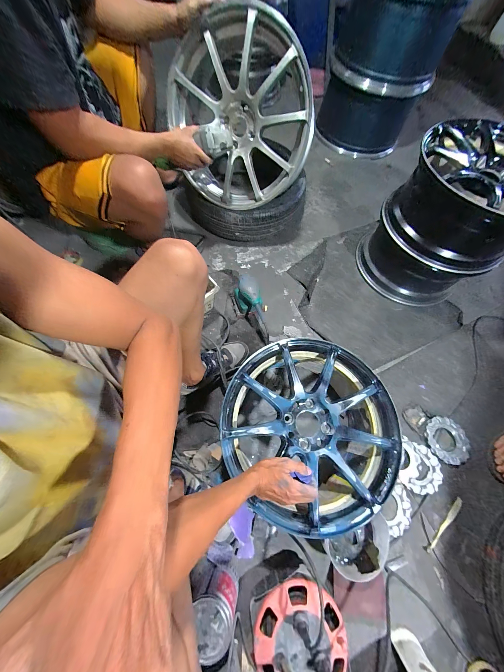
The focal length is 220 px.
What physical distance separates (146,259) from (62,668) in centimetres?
41.4

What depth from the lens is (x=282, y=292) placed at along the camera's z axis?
913 mm

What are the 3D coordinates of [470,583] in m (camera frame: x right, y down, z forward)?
(0.574, 0.650, 0.590)

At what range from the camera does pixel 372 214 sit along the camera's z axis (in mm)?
1155

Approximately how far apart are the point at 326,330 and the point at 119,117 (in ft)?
3.007

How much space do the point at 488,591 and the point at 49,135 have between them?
149.2cm

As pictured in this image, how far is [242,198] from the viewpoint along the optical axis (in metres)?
0.873

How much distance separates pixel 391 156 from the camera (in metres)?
1.338

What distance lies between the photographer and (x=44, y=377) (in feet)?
0.780

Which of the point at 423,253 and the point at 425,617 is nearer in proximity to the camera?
the point at 425,617

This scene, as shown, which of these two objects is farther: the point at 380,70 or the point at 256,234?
the point at 380,70

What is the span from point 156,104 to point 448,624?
5.648ft

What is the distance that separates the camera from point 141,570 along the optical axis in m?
0.167

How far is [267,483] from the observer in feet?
1.442

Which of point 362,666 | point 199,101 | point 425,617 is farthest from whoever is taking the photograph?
point 199,101

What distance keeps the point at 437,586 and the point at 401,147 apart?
6.479 ft

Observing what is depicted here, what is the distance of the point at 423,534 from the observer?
630 millimetres

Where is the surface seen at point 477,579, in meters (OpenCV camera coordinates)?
(0.597, 0.644, 0.594)

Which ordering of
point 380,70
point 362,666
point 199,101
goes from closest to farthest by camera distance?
point 362,666 < point 199,101 < point 380,70

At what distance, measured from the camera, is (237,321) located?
849 mm

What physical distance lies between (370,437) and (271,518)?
0.944 feet

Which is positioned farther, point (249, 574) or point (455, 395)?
point (455, 395)

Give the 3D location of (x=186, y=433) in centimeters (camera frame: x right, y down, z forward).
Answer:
(-20.0, 29.8, 69.0)
